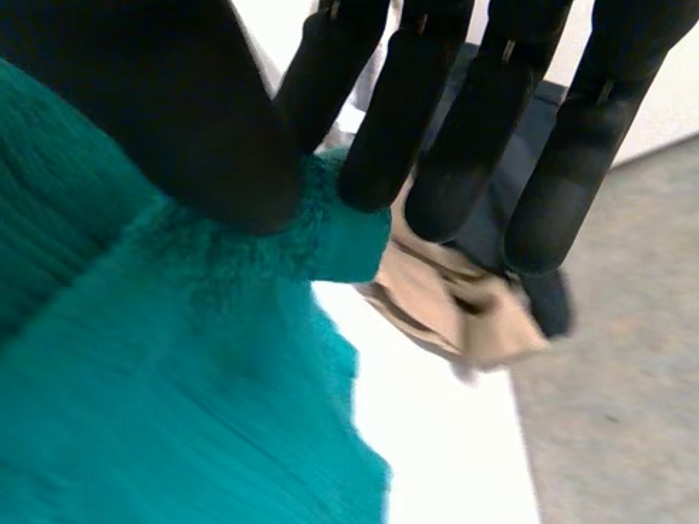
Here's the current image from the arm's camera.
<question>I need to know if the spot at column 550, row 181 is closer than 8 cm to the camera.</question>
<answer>no</answer>
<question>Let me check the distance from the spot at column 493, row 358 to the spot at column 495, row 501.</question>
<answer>Somewhere around 13.2 cm.</answer>
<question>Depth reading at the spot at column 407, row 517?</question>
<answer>That's 29.9 cm.</answer>
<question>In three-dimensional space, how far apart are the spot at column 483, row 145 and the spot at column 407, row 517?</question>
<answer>The distance is about 23.9 cm.</answer>
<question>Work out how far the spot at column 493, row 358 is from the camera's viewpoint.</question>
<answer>It's roughly 41.9 cm from the lens.</answer>
